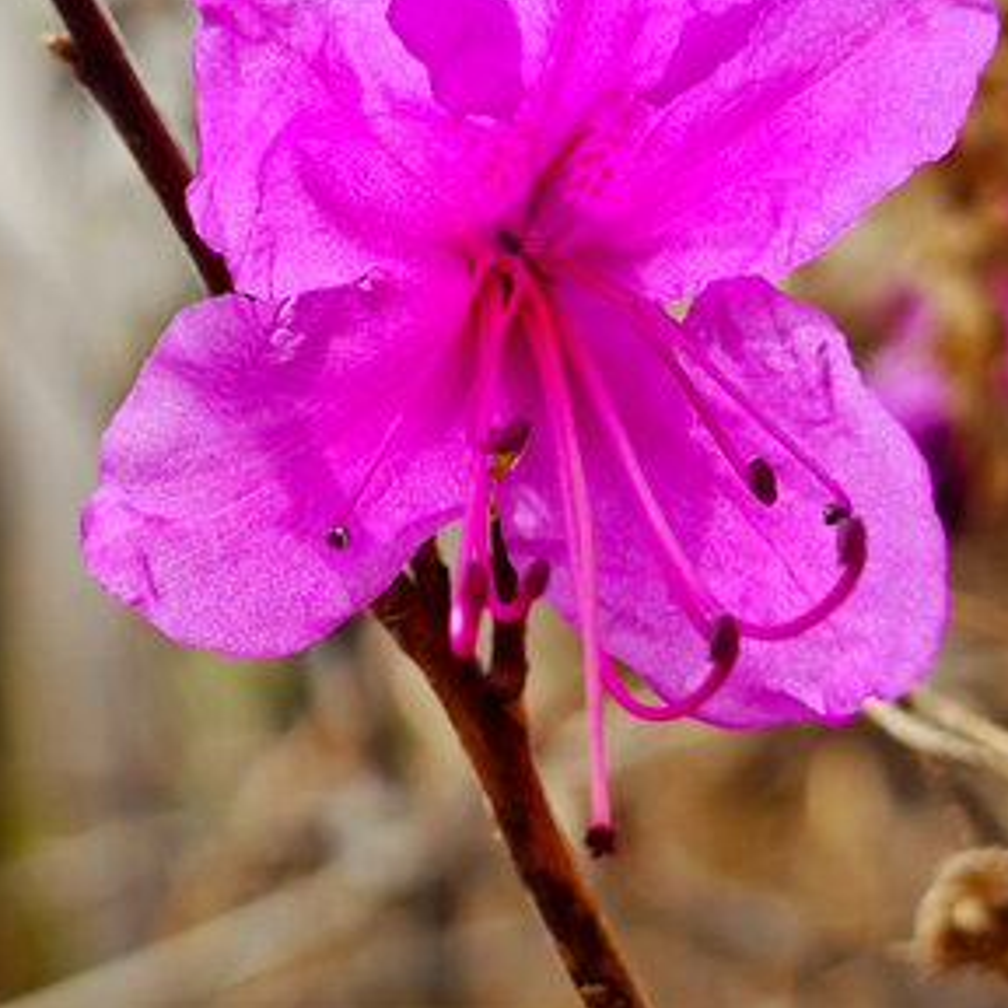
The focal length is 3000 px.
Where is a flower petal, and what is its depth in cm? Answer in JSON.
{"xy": [747, 526], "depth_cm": 13.8}
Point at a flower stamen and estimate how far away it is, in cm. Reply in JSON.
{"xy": [579, 561], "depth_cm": 13.0}
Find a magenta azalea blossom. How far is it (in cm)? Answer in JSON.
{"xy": [547, 281], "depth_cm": 14.2}
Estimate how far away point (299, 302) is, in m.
0.131
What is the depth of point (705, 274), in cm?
13.7
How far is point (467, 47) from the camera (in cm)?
12.9
